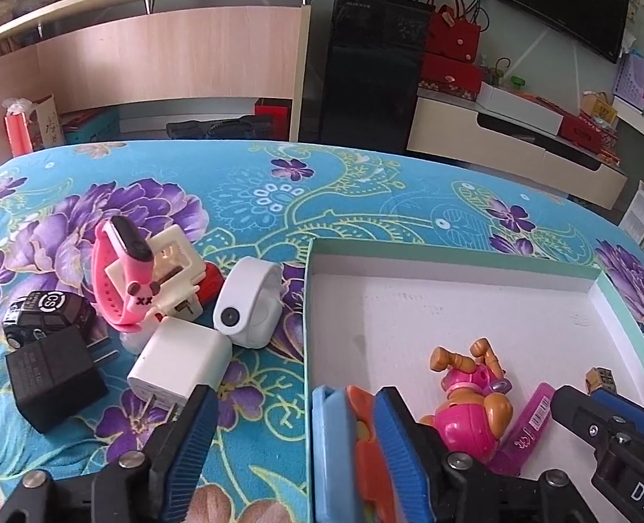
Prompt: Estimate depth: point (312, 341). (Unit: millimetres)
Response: 201 mm

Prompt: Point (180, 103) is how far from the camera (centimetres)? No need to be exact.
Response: 144 cm

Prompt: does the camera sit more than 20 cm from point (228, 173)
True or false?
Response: true

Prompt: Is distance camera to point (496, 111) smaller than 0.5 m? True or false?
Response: false

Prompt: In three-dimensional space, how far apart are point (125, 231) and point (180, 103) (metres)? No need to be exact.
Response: 1.58 m

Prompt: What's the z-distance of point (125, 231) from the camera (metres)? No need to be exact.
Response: 0.17 m

